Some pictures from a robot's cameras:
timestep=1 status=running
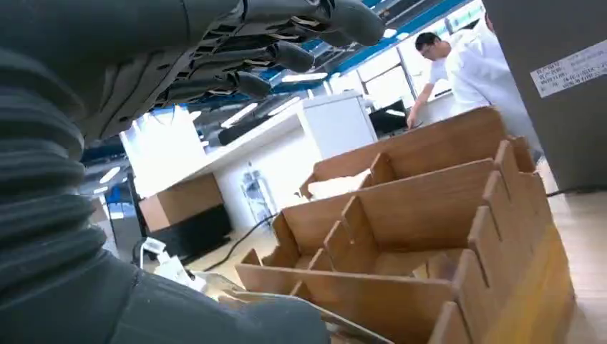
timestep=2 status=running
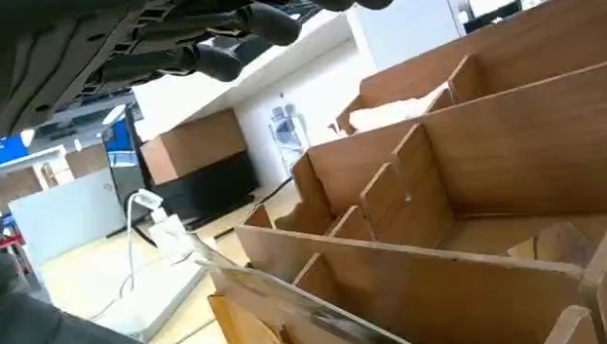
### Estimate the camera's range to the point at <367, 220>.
0.178 m

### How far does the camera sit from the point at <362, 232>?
0.176 m

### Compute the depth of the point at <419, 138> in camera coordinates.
0.192 m

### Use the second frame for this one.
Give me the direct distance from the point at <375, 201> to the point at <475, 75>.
0.083 m

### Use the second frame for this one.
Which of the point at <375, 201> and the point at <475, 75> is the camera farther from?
the point at <475, 75>

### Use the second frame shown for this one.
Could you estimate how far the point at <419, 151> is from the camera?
0.192 m

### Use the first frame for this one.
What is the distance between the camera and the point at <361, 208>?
0.230 m

